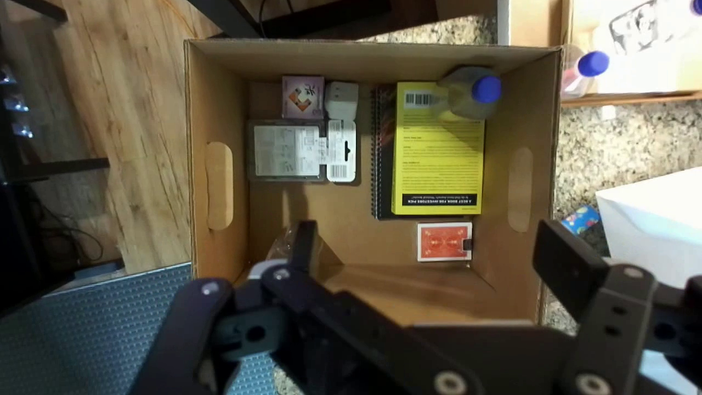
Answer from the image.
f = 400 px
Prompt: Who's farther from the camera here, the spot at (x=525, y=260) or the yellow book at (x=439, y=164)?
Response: The yellow book at (x=439, y=164), by depth.

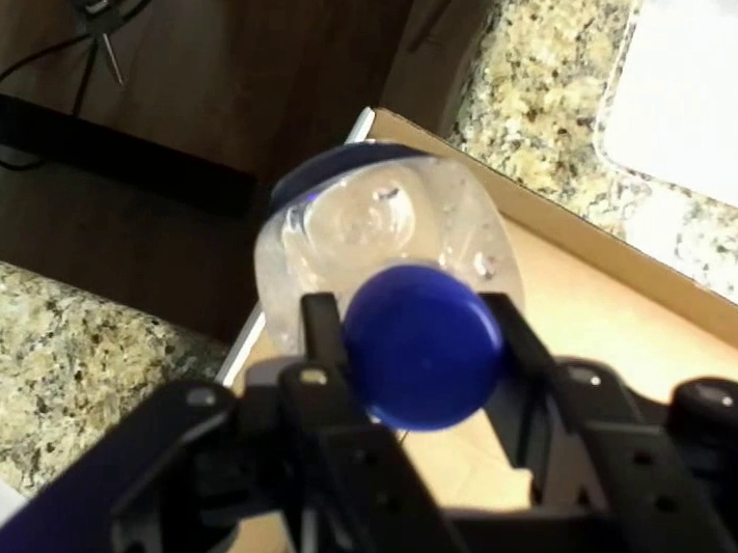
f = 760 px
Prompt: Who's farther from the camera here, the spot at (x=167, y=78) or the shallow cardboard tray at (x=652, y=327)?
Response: The spot at (x=167, y=78), by depth.

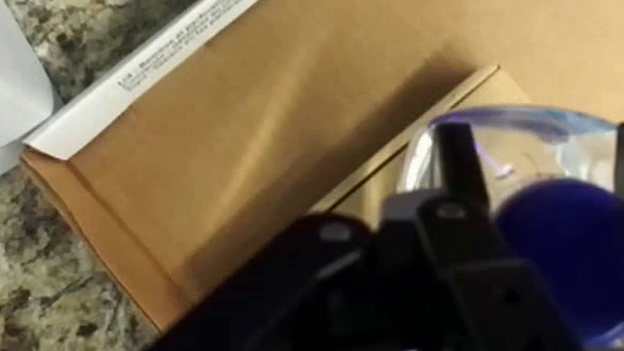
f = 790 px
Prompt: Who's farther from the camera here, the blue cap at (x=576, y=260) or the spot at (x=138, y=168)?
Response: The spot at (x=138, y=168), by depth.

